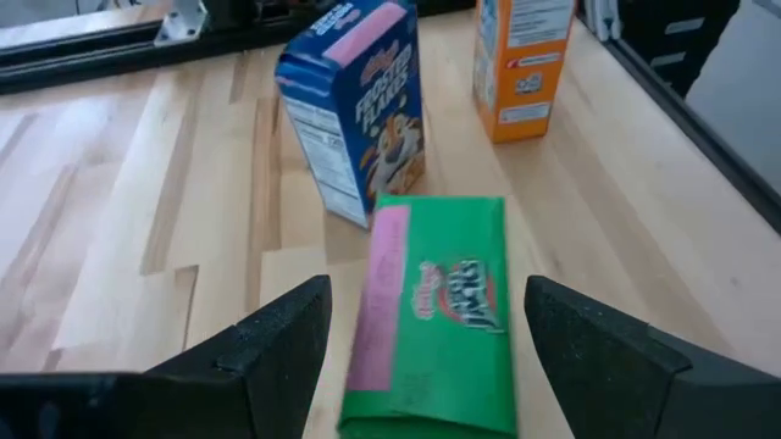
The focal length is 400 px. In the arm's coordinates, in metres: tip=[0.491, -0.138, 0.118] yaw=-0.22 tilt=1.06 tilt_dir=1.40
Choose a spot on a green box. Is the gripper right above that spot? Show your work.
Green box: pixel (430, 377)
Going straight down, the gripper lands at: (430, 292)
Gap right in the picture ≈ -0.001 m
Gap up in the picture ≈ -0.025 m
Picture right, in the arm's axes = (cos(yaw), sin(yaw)) = (cos(-0.22), sin(-0.22)) = (0.976, -0.218)
Picture up, in the arm's axes = (-sin(yaw), cos(yaw)) = (0.218, 0.976)
Move = gap right × picture right + gap up × picture up = -0.001 × (0.976, -0.218) + (-0.025) × (0.218, 0.976) = (-0.006, -0.024) m
Goal = tip + move = (0.491, -0.138) + (-0.006, -0.024) = (0.485, -0.162) m
Length of the move = √((-0.006)² + (-0.024)²) = 0.025 m
Lined up (within 0.02 m)? 0.025 ≥ 0.02, so no
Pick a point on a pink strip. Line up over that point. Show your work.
Pink strip: pixel (370, 373)
Going straight down, the gripper lands at: (430, 292)
Gap right in the picture ≈ -0.015 m
Gap up in the picture ≈ -0.024 m
Picture right, in the arm's axes = (cos(yaw), sin(yaw)) = (cos(-0.22), sin(-0.22)) = (0.976, -0.218)
Picture up, in the arm's axes = (-sin(yaw), cos(yaw)) = (0.218, 0.976)
Move = gap right × picture right + gap up × picture up = -0.015 × (0.976, -0.218) + (-0.024) × (0.218, 0.976) = (-0.020, -0.020) m
Goal = tip + move = (0.491, -0.138) + (-0.020, -0.020) = (0.471, -0.158) m
Length of the move = √((-0.020)² + (-0.020)²) = 0.028 m
Lined up already (within 0.02 m)? 0.028 ≥ 0.02, so no
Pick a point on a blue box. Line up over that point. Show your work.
Blue box: pixel (348, 67)
Going straight down, the gripper lands at: (430, 292)
Gap right in the picture ≈ -0.030 m
Gap up in the picture ≈ 0.113 m
Picture right, in the arm's axes = (cos(yaw), sin(yaw)) = (cos(-0.22), sin(-0.22)) = (0.976, -0.218)
Picture up, in the arm's axes = (-sin(yaw), cos(yaw)) = (0.218, 0.976)
Move = gap right × picture right + gap up × picture up = -0.030 × (0.976, -0.218) + 0.113 × (0.218, 0.976) = (-0.005, 0.117) m
Goal = tip + move = (0.491, -0.138) + (-0.005, 0.117) = (0.486, -0.021) m
Length of the move = √((-0.005)² + 0.117²) = 0.117 m
Lined up already (within 0.02 m)? 0.117 ≥ 0.02, so no
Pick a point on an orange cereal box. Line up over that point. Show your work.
Orange cereal box: pixel (521, 24)
Going straight down, the gripper lands at: (430, 292)
Gap right in the picture ≈ 0.065 m
Gap up in the picture ≈ 0.186 m
Picture right, in the arm's axes = (cos(yaw), sin(yaw)) = (cos(-0.22), sin(-0.22)) = (0.976, -0.218)
Picture up, in the arm's axes = (-sin(yaw), cos(yaw)) = (0.218, 0.976)
Move = gap right × picture right + gap up × picture up = 0.065 × (0.976, -0.218) + 0.186 × (0.218, 0.976) = (0.104, 0.167) m
Goal = tip + move = (0.491, -0.138) + (0.104, 0.167) = (0.595, 0.029) m
Length of the move = √(0.104² + 0.167²) = 0.197 m
Lined up already (within 0.02 m)? 0.197 ≥ 0.02, so no
